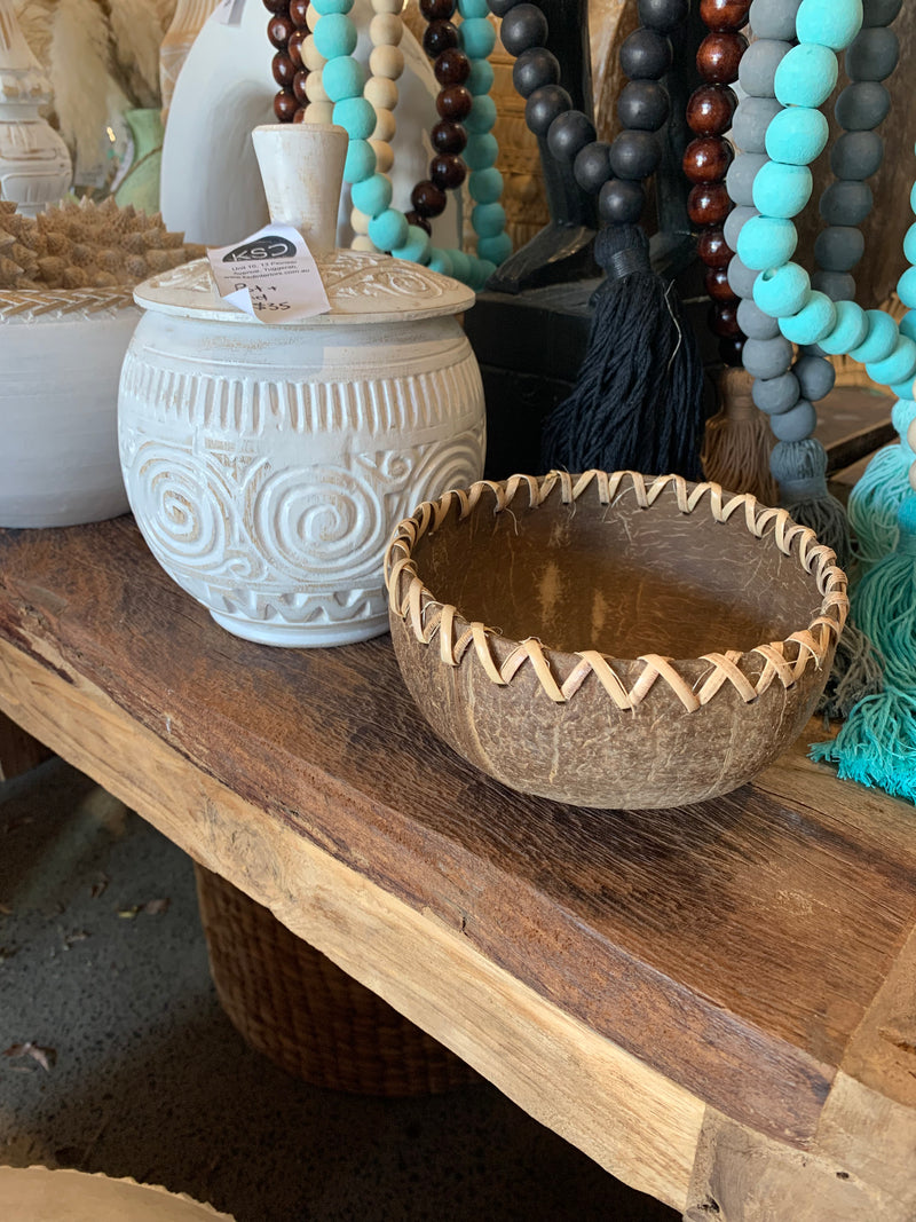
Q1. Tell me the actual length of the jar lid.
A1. 4.6 inches

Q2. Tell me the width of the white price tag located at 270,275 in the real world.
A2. 1.7 inches

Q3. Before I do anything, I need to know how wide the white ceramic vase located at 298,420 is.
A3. 5.0 inches

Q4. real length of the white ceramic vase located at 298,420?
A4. 7.0 inches

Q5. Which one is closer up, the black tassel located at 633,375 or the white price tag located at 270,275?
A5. the white price tag

